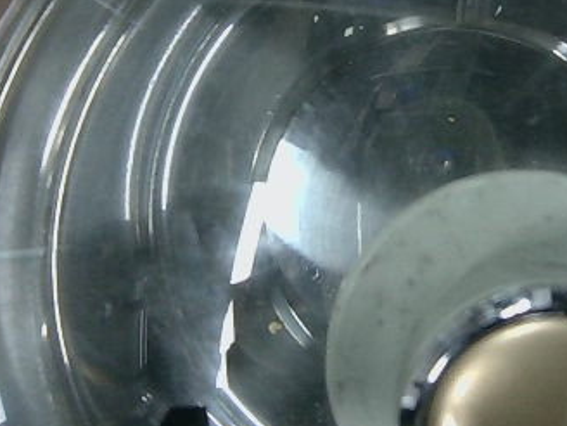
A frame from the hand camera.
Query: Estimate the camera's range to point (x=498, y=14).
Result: 9 inches.
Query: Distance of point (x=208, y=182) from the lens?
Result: 10 inches.
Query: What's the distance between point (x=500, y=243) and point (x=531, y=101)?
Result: 5 inches.
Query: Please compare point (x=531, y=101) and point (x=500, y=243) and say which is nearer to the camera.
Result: Point (x=500, y=243).
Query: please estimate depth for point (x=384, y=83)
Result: 10 inches.
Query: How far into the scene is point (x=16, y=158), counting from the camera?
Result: 7 inches.
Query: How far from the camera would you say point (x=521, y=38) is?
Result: 10 inches.
